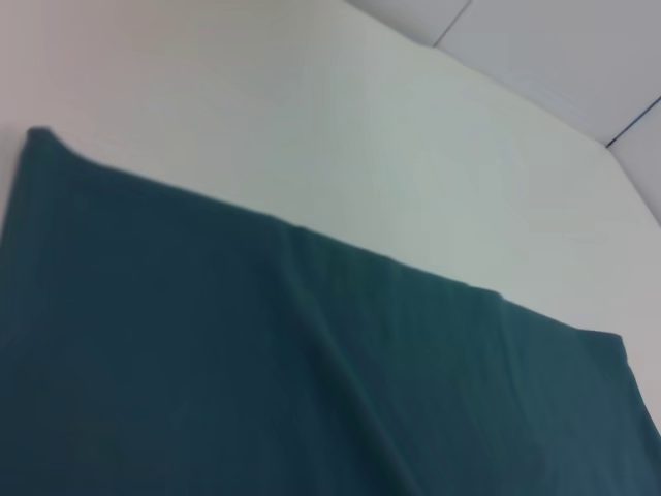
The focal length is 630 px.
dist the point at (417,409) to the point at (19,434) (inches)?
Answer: 9.0 inches.
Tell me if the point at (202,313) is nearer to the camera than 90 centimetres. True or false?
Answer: True.
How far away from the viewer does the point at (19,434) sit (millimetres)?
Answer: 257 millimetres.
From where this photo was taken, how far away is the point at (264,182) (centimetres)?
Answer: 46.7 centimetres.
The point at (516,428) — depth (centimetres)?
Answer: 44.0 centimetres.
